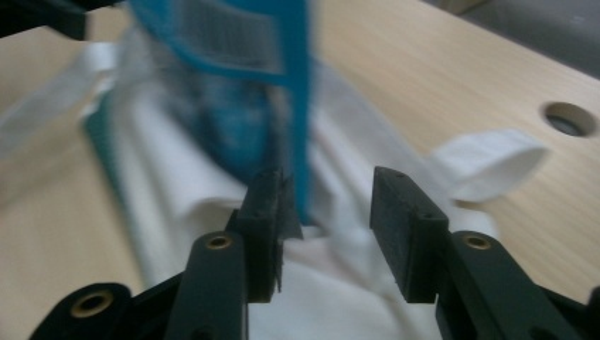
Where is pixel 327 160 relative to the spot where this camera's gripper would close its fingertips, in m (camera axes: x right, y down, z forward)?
(0.015, -0.014, 0.147)

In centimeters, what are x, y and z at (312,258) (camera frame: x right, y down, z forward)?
(0.9, 6.3, 21.7)

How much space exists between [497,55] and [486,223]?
23.0cm

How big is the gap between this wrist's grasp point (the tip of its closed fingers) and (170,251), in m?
0.140

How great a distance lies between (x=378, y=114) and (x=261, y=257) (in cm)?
25.7

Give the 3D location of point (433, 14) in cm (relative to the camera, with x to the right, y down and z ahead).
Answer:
(17.9, -20.7, 40.9)

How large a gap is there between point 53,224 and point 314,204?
8.25 inches

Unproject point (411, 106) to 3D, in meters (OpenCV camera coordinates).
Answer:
(0.113, -0.063, 0.311)

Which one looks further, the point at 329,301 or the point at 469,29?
the point at 469,29

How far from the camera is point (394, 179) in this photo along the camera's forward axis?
92mm

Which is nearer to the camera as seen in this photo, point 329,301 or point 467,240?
point 467,240

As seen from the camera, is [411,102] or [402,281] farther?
[411,102]

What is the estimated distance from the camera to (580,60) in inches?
54.82

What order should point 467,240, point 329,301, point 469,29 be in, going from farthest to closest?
1. point 469,29
2. point 329,301
3. point 467,240

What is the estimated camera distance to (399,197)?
8.2cm

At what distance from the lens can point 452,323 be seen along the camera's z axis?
0.066m

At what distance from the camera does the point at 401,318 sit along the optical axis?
0.195 metres

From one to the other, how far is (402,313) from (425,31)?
13.39 inches

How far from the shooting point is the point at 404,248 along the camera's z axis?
77 mm

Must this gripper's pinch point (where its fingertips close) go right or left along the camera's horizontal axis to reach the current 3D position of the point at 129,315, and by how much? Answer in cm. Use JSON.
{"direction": "left", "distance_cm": 4.0}

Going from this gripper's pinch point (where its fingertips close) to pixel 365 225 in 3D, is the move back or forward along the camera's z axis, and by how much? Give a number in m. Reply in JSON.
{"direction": "forward", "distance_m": 0.113}

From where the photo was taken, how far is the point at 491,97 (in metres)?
0.317

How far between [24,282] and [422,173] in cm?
30.6

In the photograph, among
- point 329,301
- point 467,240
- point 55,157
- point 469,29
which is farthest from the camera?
point 469,29

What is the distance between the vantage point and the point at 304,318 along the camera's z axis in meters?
0.197

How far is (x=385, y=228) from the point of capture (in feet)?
0.296

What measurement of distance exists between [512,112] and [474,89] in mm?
43
